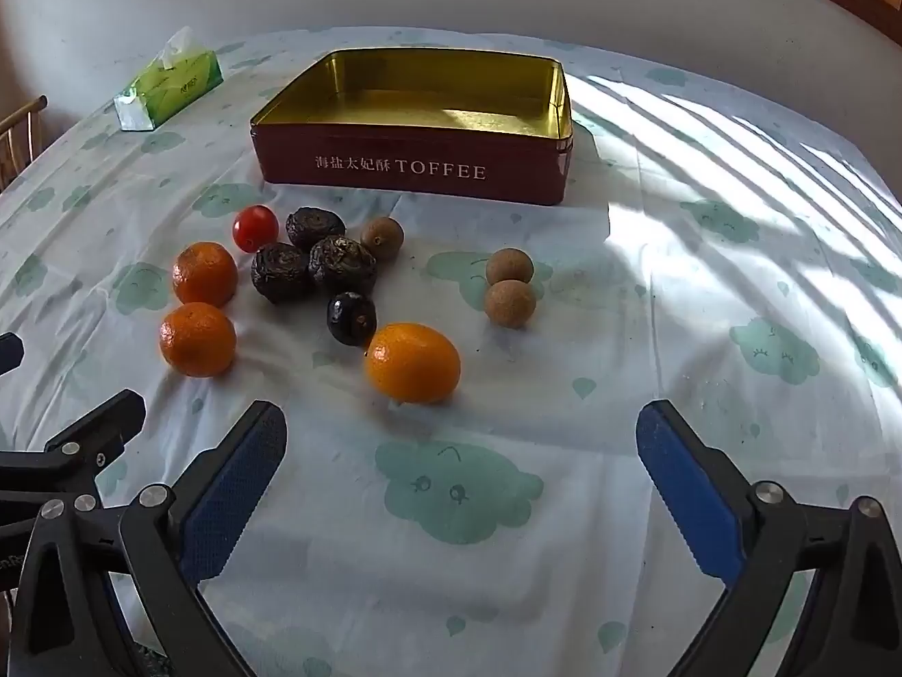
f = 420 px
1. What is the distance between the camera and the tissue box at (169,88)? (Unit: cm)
Looks like 38.3 cm.
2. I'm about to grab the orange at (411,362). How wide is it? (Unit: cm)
4.2 cm wide.
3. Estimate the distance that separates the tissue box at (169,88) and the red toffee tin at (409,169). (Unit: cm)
It's about 37.7 cm.
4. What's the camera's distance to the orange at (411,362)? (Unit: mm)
Estimated at 169 mm.
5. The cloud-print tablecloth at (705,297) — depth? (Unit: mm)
Around 230 mm.
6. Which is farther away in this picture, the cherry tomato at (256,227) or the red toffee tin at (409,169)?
The red toffee tin, I'd say.
